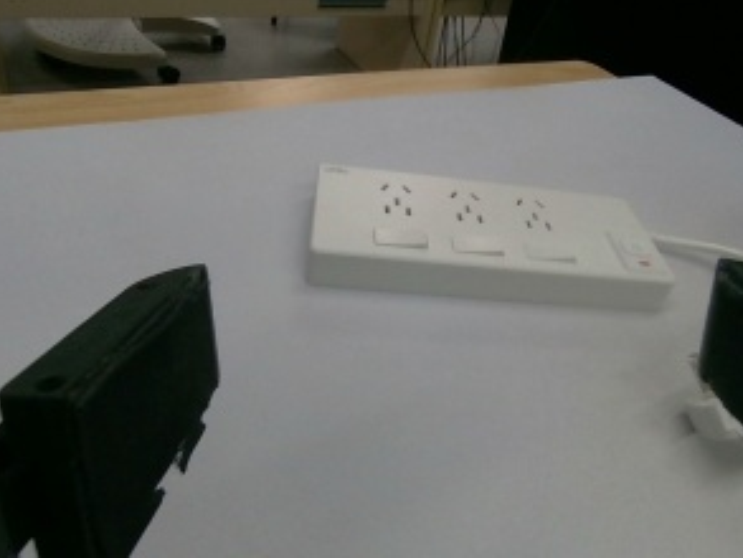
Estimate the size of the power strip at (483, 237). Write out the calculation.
Physical size ≈ 20.7 cm
Edges: (316, 224), (658, 252)
Size in pixels = √((658 - 316)² + (252 - 224)²) = 343 px
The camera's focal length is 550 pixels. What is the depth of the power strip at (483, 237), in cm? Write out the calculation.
Distance from the camera = focal length · physical size / size in pixels = 550 · 20.7 / 343 = 33.2 cm
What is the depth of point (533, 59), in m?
1.49
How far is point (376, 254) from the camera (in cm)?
29.1
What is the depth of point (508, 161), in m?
0.45
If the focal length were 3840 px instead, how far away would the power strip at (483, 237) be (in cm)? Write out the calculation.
Distance from the camera = focal length · physical size / size in pixels = 3840 · 20.7 / 343 = 231.7 cm
